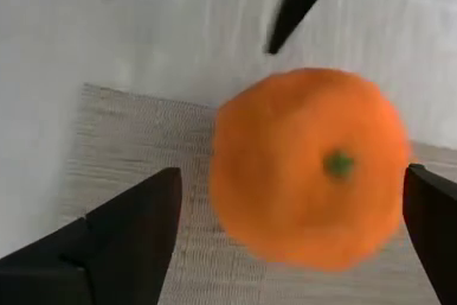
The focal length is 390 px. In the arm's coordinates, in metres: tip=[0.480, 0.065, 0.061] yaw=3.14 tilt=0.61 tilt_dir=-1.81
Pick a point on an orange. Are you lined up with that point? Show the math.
Orange: at (308, 165)
Where the gripper would land, going straight down: (293, 190)
Offset right in the image ≈ 0.005 m
Offset up in the image ≈ 0.007 m
Image right, in the arm's axes = (cos(yaw), sin(yaw)) = (cos(3.14), sin(3.14)) = (-1.000, 0.002)
Image up, in the arm's axes = (-sin(yaw), cos(yaw)) = (-0.002, -1.000)
Move = offset right × image right + offset up × image up = 0.005 × (-1.000, 0.002) + 0.007 × (-0.002, -1.000) = (-0.005, -0.007) m
New position = tip + move = (0.480, 0.065) + (-0.005, -0.007) = (0.475, 0.058) m
Distance to move = √((-0.005)² + (-0.007)²) = 0.009 m
Lined up (within 0.02 m)? 0.009 < 0.02, so yes
